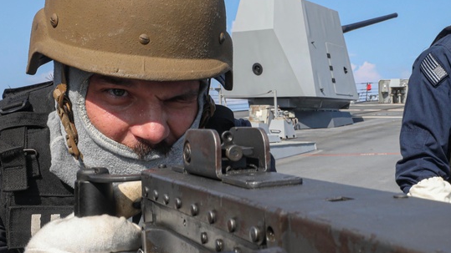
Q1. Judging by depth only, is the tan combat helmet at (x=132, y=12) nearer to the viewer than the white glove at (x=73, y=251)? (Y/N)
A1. N

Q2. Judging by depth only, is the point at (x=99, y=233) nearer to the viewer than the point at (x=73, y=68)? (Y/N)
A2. Y

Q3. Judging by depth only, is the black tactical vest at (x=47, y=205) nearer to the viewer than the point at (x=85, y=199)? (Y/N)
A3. N

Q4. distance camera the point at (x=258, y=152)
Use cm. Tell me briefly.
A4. From the viewpoint of this photo, the point at (x=258, y=152) is 78.4 centimetres away.

